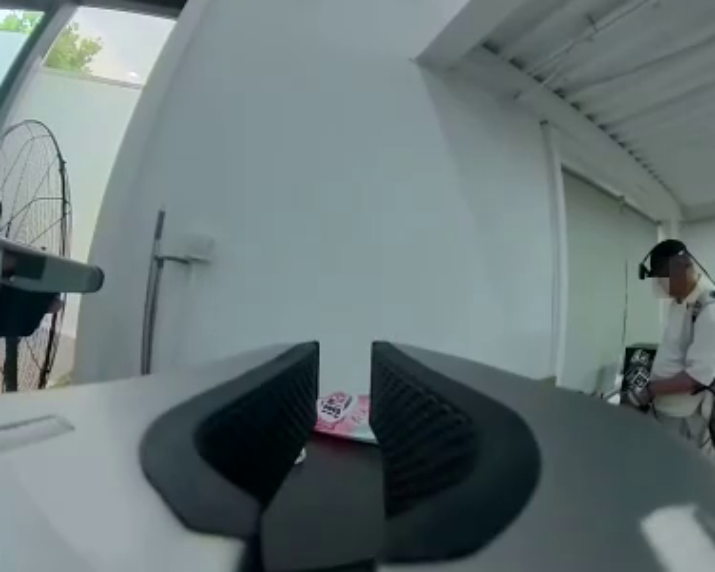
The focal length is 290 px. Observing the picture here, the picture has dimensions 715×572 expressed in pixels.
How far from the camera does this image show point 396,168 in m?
1.146

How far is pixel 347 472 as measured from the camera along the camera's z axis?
510 millimetres

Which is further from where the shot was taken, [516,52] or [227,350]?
[516,52]

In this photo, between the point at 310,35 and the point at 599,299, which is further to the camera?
the point at 599,299

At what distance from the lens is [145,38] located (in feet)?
2.972

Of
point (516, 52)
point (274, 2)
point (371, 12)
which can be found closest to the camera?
point (274, 2)

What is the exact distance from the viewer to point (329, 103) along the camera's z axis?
3.319ft

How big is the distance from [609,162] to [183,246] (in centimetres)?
316.6

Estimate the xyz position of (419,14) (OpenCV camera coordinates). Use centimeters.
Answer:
(36.8, -145.9, 110.9)

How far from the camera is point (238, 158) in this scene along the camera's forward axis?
905 mm

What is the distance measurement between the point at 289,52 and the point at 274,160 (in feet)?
1.699

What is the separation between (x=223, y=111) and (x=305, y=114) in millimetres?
320

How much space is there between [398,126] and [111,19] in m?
1.719

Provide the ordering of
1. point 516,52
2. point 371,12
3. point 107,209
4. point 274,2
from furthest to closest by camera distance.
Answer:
1. point 516,52
2. point 371,12
3. point 274,2
4. point 107,209

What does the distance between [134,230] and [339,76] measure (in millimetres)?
1022

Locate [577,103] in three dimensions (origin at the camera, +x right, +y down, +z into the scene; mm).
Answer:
(1663, -1223, 1536)

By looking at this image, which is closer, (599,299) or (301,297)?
(301,297)

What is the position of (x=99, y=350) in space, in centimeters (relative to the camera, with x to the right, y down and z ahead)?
(-82.8, 26.6, 77.9)

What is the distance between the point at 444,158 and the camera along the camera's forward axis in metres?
1.244

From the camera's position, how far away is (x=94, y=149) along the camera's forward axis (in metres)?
0.897

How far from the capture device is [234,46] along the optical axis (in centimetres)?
83.8

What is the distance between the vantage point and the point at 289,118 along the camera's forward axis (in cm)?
95.8

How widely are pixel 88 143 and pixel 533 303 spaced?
2.390 meters
